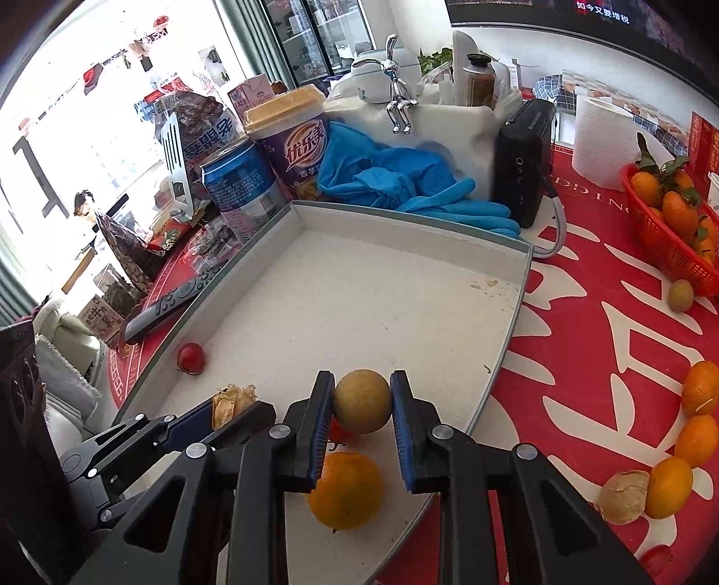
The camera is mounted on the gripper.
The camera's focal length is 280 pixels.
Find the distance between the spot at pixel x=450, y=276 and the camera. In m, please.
0.184 m
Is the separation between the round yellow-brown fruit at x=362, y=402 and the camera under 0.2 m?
yes
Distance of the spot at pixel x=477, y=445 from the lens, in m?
0.071 m
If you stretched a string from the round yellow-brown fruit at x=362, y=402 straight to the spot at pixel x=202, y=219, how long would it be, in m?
0.405 m
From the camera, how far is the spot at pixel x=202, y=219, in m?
0.369 m
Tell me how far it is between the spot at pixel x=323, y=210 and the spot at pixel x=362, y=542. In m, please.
0.238 m
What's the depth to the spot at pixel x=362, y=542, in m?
0.101 m
